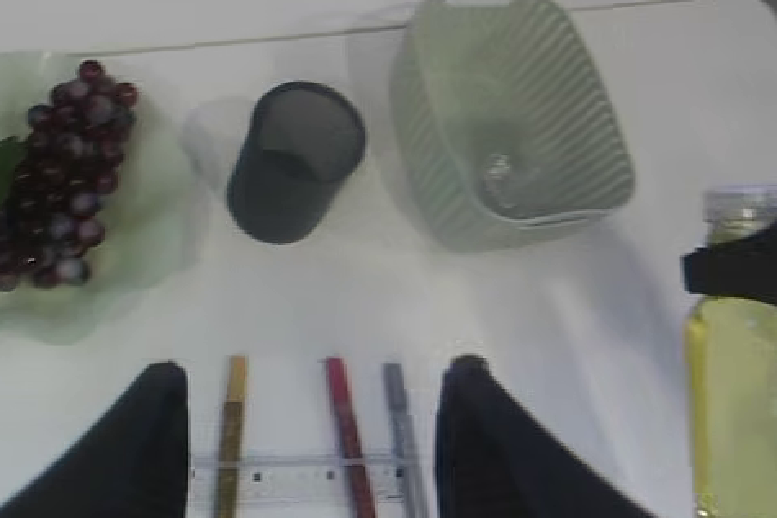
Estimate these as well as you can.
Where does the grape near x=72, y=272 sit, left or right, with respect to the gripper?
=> left
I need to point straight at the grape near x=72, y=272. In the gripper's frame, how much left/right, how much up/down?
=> left by 6.2in, down by 6.4in
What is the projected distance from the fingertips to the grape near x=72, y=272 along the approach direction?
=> roughly 15.2in
